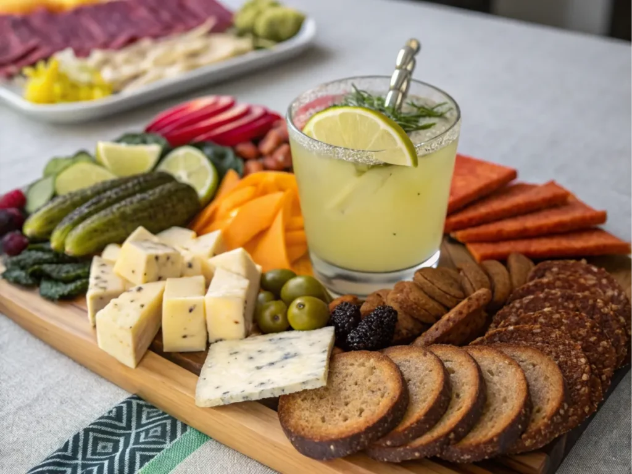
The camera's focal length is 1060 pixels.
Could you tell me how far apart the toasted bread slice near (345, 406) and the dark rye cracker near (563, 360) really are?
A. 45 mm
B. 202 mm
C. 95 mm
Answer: C. 95 mm
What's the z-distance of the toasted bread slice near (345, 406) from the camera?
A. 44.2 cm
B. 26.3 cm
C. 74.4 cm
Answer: A. 44.2 cm
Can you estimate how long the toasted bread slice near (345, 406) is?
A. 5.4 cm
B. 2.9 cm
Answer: A. 5.4 cm
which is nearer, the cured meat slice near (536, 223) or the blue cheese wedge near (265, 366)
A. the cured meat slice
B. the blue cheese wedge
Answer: B. the blue cheese wedge
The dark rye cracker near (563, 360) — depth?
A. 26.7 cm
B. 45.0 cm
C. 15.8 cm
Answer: B. 45.0 cm
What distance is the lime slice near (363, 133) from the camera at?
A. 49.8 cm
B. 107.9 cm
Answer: A. 49.8 cm
